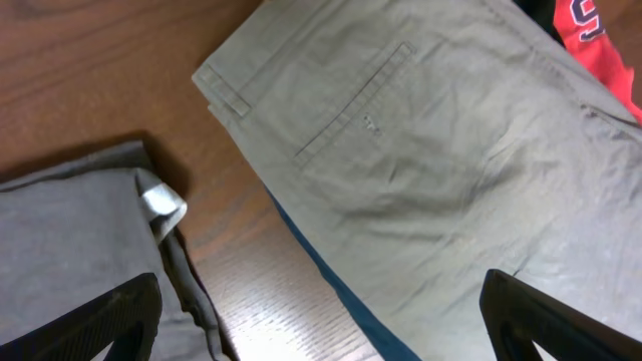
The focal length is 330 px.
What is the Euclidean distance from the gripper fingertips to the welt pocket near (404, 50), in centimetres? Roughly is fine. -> 24 centimetres
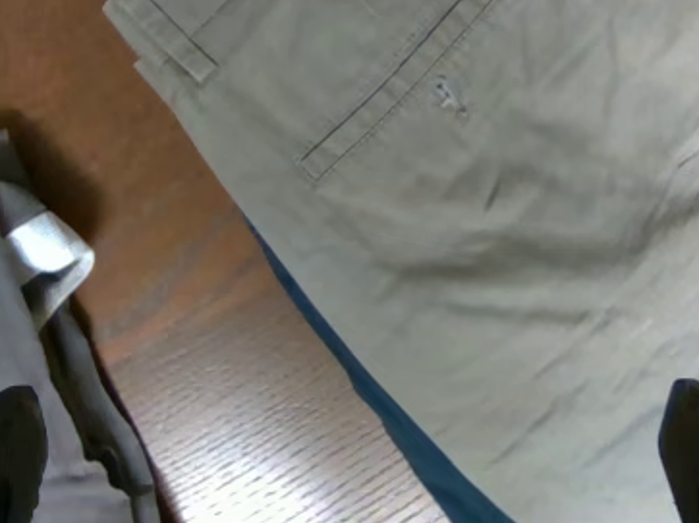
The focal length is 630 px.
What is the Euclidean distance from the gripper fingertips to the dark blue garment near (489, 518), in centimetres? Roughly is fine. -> 25 centimetres
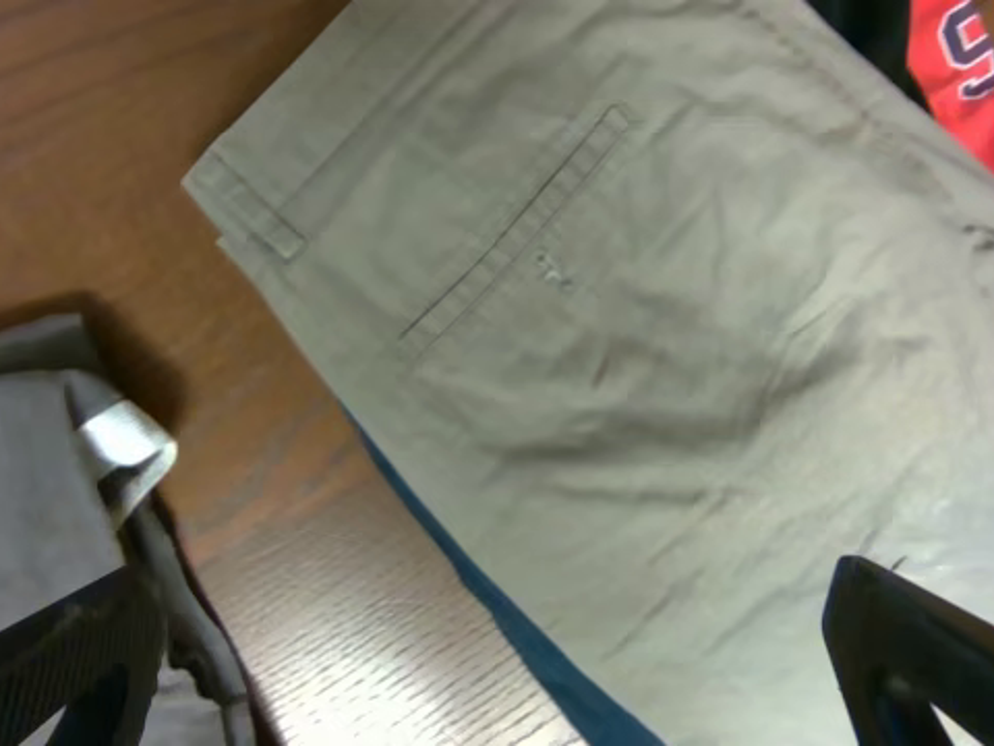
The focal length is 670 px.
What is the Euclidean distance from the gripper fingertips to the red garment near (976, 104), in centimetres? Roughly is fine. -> 39 centimetres
